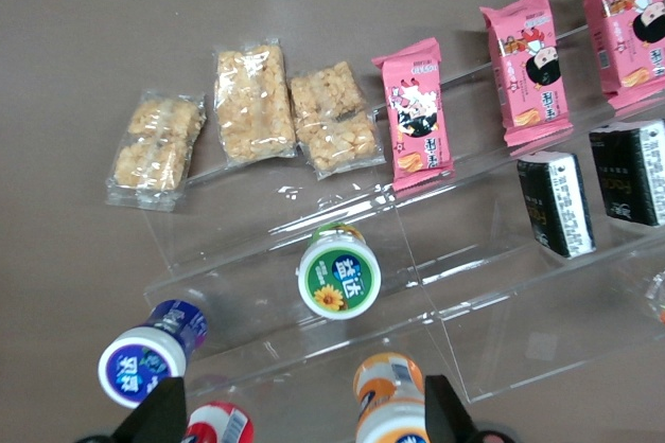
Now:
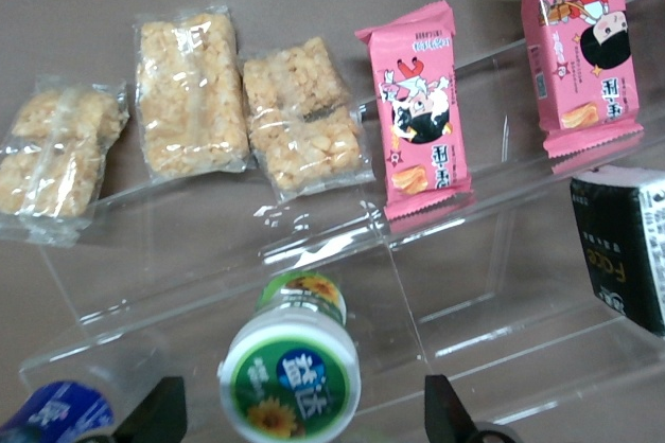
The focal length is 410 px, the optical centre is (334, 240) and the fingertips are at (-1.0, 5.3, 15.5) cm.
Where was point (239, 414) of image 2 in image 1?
[309, 296]
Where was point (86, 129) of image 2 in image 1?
[180, 128]
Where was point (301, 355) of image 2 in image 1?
[346, 259]
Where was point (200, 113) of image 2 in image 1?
[262, 116]
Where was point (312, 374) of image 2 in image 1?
[352, 270]
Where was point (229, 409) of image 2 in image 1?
[304, 292]
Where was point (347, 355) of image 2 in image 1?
[372, 259]
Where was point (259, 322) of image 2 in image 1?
[320, 242]
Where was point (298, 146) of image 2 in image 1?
[332, 139]
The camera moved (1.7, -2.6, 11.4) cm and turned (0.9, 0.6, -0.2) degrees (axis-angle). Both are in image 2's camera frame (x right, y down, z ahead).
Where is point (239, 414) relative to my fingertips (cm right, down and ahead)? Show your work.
In image 1: (309, 296)
Lens distortion: small
Corrected for the turn = (309, 296) rotated by (-0.9, -0.6, 0.2) degrees = (304, 303)
Shift in y = 303 - 414 = -111 px
Pixels from centre = 303 - 240 = 63 px
Depth = (focal length * move down - pixels from centre * move ahead) / shift = (410 * (-2.6) - 63 * 11.4) / (-111) = (-1066 - 718.2) / (-111) = -1784.2 / (-111) = 16.1 cm
Right of the camera = (x - centre x) * depth / focal length = (239 - 334) * 16.1 / 410 = -3.7 cm
Down from the camera = (y - centre y) * depth / focal length = (414 - 240) * 16.1 / 410 = 6.8 cm
From the fingertips = (right, down, depth) - fingertips = (-3.7, 6.8, 16.1) - (-1.0, 5.3, 15.5) = (-2.7, 1.5, 0.6) cm
Would closing now pinch that exact spot? maybe
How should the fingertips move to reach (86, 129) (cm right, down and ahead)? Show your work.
In image 1: (180, 128)
Lens distortion: small
Corrected for the turn = (180, 128) rotated by (-0.9, -0.6, 0.2) degrees = (176, 134)
Shift in x = 176 - 86 = 90 px
Pixels from centre = 176 - 334 = -158 px
Depth = (focal length * move right - pixels from centre * move ahead) / shift = (410 * 1.7 - (-158) * 11.4) / 90 = (697 - (-1801.2)) / 90 = 2498.2 / 90 = 27.8 cm
Right of the camera ≈ -17.0 cm
Down from the camera ≈ -7.6 cm
From the fingertips = (right, down, depth) - fingertips = (-17.0, -7.6, 27.8) - (-1.0, 5.3, 15.5) = (-16.0, -12.9, 12.3) cm
Would closing now pinch that exact spot? no
